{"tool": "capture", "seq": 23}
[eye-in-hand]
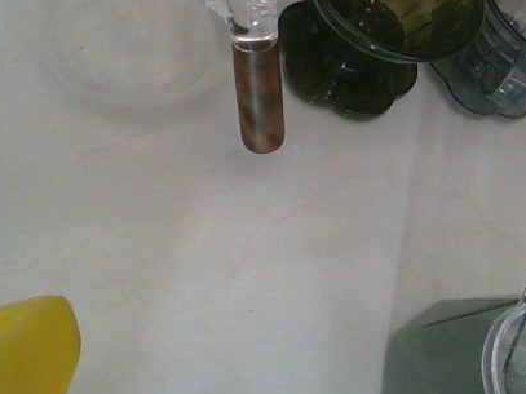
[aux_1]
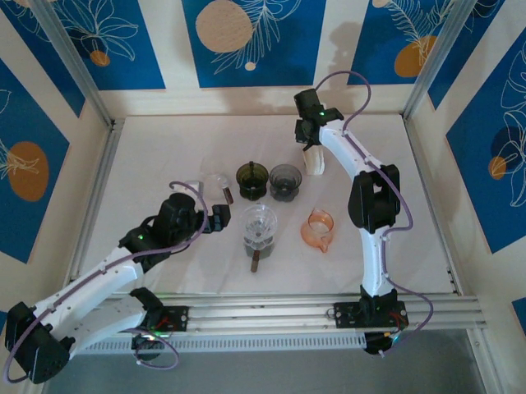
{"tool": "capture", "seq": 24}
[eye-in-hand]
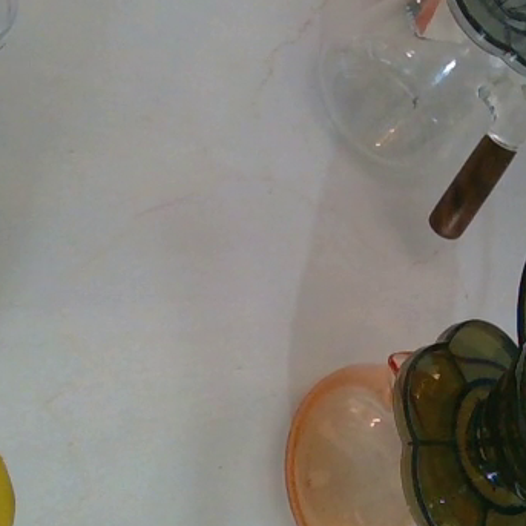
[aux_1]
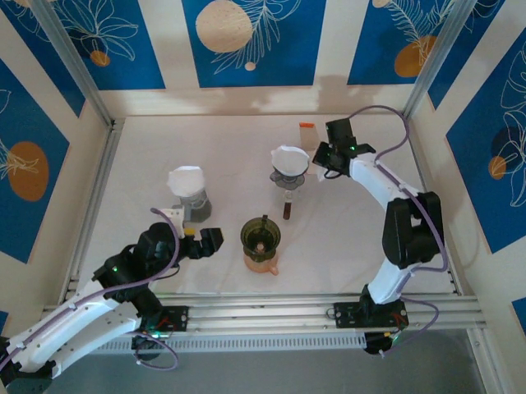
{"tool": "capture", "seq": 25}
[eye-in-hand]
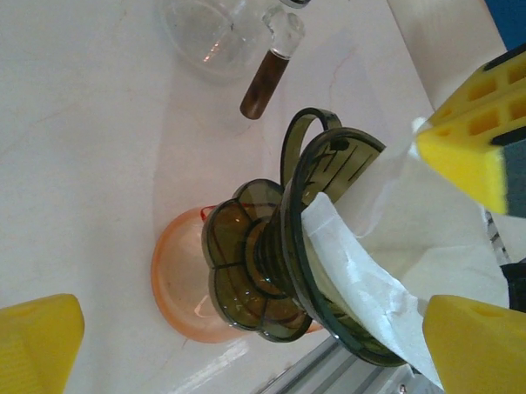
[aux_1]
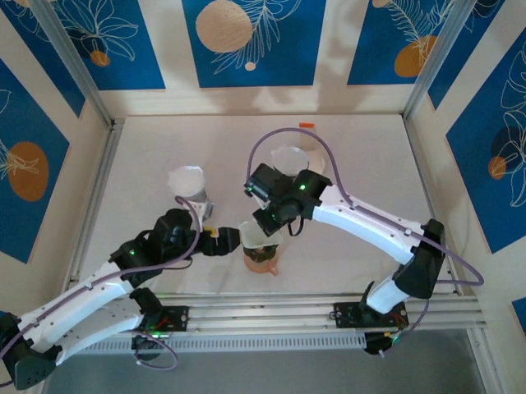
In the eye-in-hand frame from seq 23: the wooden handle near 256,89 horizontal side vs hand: left
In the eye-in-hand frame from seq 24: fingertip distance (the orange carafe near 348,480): 20.9 cm
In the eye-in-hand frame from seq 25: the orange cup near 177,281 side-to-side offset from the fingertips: left: 5.5 cm
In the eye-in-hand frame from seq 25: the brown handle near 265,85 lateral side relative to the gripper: right
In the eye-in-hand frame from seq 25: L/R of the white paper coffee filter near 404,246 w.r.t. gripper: right
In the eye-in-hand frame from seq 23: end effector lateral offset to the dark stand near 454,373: right: 5.2 cm
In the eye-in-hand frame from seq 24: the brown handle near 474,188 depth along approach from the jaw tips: 24.8 cm
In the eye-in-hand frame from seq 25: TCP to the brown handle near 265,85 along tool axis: 23.1 cm
